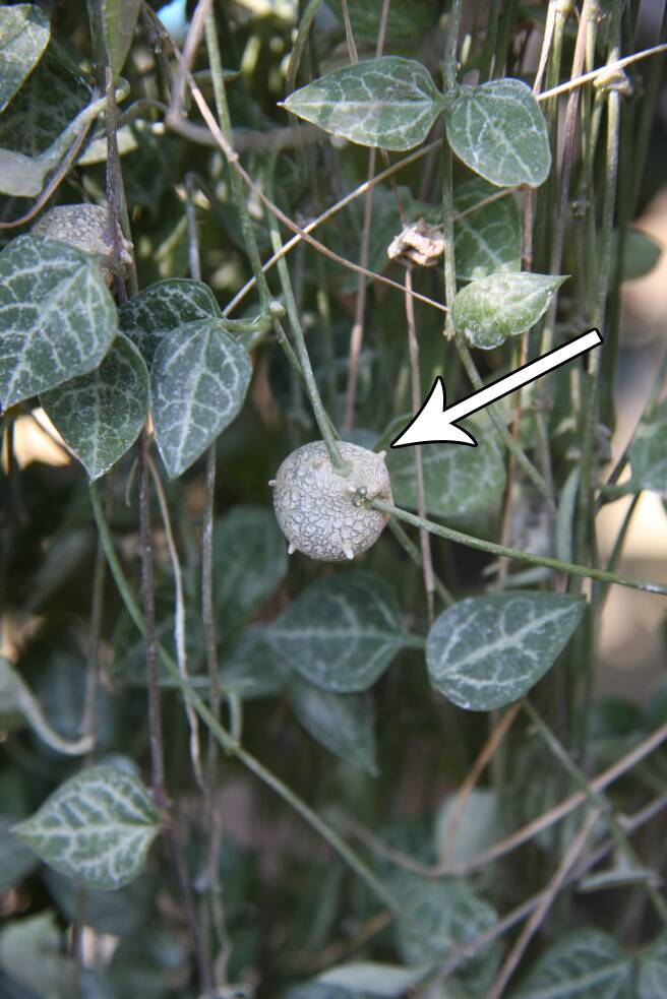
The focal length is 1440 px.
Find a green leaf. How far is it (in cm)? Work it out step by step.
Position in the image: (373, 103)
Edges: (286, 103), (440, 103)
Apparent size = 440 - 286 = 154 px
Actual size ≈ 1.8 cm
Distance from the camera = focal length · actual size / apparent size = 1440 · 1.8 / 154 = 16.8 cm
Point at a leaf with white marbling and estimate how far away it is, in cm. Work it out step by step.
Position in the image: (195, 390)
Edges: (171, 478), (216, 319)
Apparent size = √((216 - 171)² + (478 - 319)²) = 165 px
Actual size ≈ 1.8 cm
Distance from the camera = focal length · actual size / apparent size = 1440 · 1.8 / 165 = 15.7 cm
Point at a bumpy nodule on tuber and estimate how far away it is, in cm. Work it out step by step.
Position in the image: (330, 501)
Edges: (300, 551), (364, 447)
Apparent size = √((364 - 300)² + (551 - 447)²) = 122 px
Actual size ≈ 1.4 cm
Distance from the camera = focal length · actual size / apparent size = 1440 · 1.4 / 122 = 16.5 cm
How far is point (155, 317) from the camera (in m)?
0.168
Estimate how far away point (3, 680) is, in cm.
20.7
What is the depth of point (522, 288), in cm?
15.9
